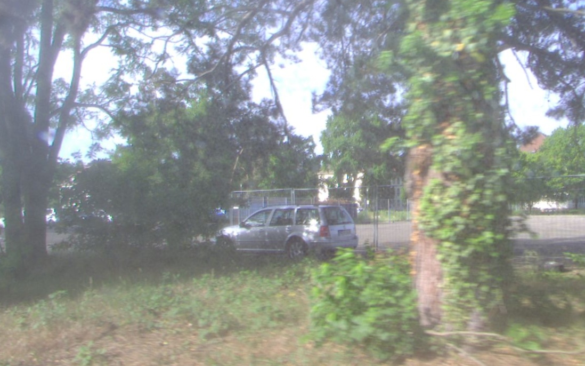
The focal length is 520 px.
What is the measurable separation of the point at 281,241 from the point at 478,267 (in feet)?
33.0

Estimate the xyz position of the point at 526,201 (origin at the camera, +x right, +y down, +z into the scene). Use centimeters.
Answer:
(180, 13, 382)

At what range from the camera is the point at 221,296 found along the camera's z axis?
6.64 m

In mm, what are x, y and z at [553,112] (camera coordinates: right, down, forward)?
(6502, -1719, 12388)

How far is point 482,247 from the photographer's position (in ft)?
12.1

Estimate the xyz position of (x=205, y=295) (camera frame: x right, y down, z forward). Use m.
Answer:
(-1.12, 1.43, 7.08)

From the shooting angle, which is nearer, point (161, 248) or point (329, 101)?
point (161, 248)

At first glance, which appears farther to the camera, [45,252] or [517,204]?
[45,252]

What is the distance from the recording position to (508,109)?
12.5 ft

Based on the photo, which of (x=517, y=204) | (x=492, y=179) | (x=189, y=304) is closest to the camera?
(x=492, y=179)

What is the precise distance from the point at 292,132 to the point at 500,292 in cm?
866

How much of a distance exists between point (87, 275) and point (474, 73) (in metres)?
9.42

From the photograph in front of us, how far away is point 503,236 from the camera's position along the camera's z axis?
12.2 feet

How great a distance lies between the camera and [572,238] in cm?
2032

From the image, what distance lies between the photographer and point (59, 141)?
12325 mm

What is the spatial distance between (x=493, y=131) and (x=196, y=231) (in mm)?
8041

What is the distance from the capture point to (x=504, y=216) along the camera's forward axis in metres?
3.81

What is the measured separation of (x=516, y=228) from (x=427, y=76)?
136 cm

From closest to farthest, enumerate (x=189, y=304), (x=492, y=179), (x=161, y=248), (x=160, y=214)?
1. (x=492, y=179)
2. (x=189, y=304)
3. (x=160, y=214)
4. (x=161, y=248)

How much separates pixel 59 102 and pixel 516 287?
38.8 feet

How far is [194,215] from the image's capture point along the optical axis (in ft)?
41.3

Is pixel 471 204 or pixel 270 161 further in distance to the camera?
pixel 270 161

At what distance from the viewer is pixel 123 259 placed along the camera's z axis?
38.1 feet
